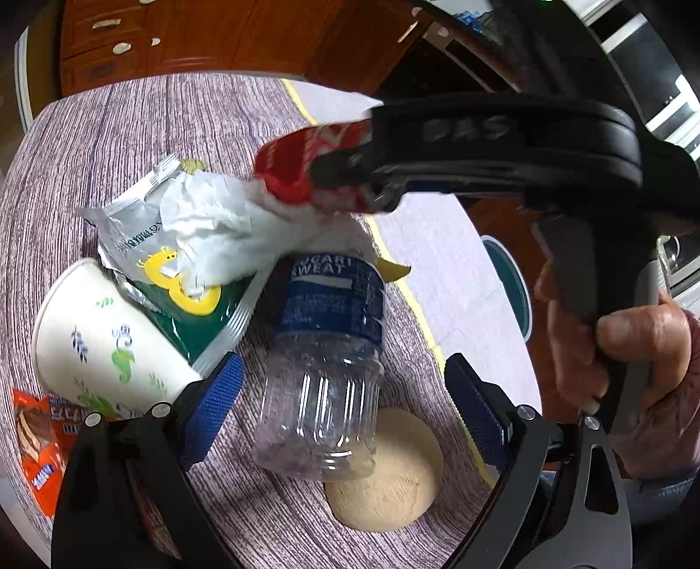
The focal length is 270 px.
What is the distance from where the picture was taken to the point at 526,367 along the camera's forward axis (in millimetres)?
313

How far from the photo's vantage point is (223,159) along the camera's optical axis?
20.7 centimetres

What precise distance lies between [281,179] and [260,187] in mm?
14

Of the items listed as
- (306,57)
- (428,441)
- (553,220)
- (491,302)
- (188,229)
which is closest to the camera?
(553,220)

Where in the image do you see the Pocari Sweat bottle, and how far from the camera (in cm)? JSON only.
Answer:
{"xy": [326, 346], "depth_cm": 12.5}

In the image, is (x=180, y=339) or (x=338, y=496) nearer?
(x=180, y=339)

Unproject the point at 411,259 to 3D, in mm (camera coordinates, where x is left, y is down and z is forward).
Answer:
(-71, -25, 268)

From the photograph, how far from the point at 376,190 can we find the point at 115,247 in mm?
141

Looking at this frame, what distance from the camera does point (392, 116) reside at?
2.59 inches

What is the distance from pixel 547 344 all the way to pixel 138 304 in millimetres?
985

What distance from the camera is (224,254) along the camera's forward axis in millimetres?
135

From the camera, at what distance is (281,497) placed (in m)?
0.129

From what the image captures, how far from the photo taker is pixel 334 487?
0.459ft

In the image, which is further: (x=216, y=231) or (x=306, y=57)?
(x=306, y=57)

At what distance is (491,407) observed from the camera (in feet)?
0.232

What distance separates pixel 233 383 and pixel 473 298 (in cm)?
28.5

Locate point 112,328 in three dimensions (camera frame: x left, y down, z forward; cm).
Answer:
(9.4, 1.8, 7.9)

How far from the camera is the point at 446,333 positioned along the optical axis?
0.252 metres
